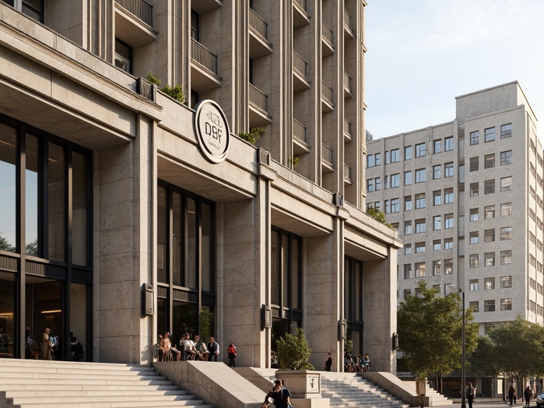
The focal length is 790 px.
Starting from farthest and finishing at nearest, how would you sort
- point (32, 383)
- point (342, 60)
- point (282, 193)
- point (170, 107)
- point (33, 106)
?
point (342, 60)
point (282, 193)
point (170, 107)
point (33, 106)
point (32, 383)

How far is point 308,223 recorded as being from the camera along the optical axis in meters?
44.3

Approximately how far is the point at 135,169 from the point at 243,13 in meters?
14.9

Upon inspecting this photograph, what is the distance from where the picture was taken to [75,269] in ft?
95.3

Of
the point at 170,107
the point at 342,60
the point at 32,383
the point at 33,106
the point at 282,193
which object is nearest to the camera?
the point at 32,383

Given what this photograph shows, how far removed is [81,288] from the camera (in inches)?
1163

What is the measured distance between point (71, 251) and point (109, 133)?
464 cm

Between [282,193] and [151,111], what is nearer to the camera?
[151,111]

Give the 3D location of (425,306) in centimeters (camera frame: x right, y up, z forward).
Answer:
(1095, -730, 5777)

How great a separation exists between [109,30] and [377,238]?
29454mm

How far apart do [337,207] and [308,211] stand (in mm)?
3569

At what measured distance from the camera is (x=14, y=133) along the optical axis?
27.0m

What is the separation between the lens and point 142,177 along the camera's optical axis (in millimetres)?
29654

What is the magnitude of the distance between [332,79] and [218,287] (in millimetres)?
20484

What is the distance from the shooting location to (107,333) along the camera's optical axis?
29190mm

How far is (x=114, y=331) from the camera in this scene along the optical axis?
95.0 feet

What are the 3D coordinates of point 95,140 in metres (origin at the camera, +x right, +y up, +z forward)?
(-6.62, 2.40, 29.22)

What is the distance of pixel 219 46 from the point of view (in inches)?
1568

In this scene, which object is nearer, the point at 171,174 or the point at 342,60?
the point at 171,174

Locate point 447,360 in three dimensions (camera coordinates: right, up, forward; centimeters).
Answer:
(1233, -1104, 5730)

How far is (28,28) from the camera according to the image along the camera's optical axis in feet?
80.7

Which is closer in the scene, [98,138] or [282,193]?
[98,138]

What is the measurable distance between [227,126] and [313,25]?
16.6 metres
